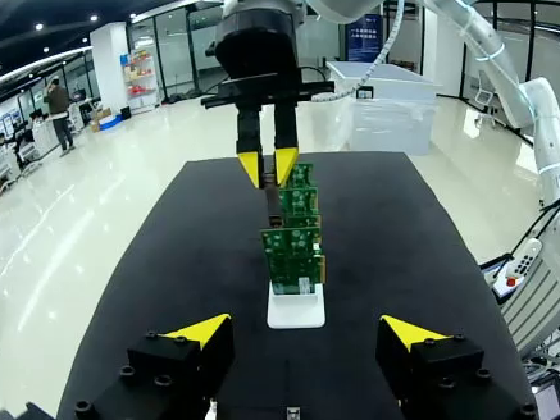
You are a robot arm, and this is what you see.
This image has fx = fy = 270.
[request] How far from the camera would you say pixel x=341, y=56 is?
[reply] approx. 444.8 cm
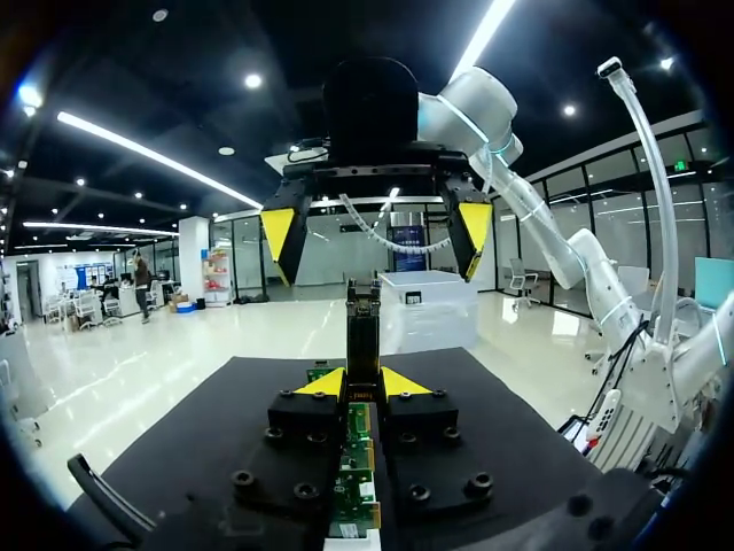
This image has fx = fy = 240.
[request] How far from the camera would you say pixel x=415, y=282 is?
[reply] approx. 242.6 cm
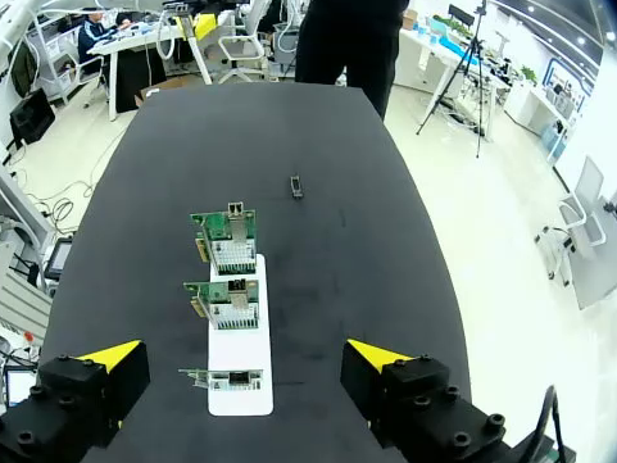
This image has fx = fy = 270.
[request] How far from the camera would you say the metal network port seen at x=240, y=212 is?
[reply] approx. 25.5 cm
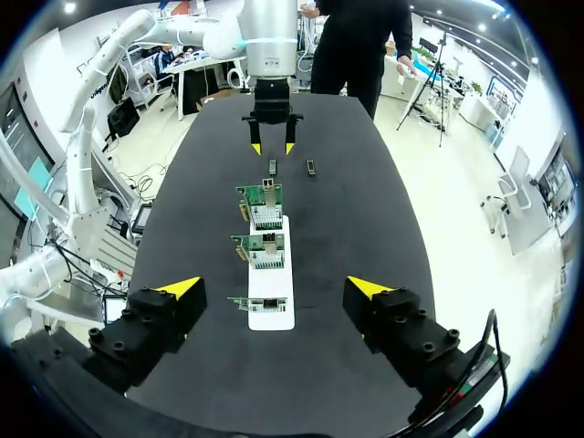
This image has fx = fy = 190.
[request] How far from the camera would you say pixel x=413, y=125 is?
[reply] approx. 194.7 cm
